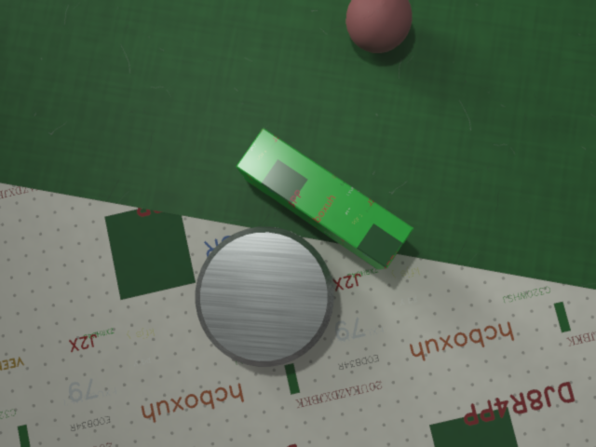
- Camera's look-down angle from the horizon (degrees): 84
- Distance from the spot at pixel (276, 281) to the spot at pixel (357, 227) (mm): 59
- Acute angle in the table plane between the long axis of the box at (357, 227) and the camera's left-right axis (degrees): 34
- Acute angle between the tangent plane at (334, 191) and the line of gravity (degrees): 90
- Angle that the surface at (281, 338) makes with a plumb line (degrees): 90
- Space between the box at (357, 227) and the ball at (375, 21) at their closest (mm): 85
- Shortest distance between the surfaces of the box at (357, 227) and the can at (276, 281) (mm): 12
